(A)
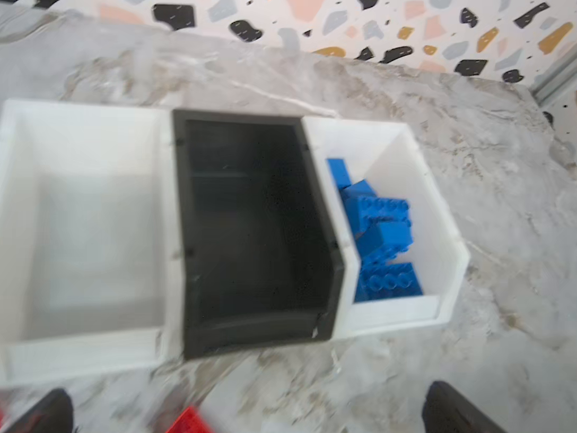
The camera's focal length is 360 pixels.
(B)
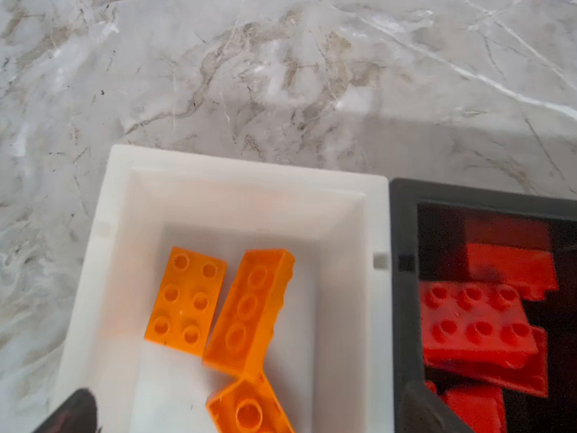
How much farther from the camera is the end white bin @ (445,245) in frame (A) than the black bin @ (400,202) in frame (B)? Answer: 16.8 cm
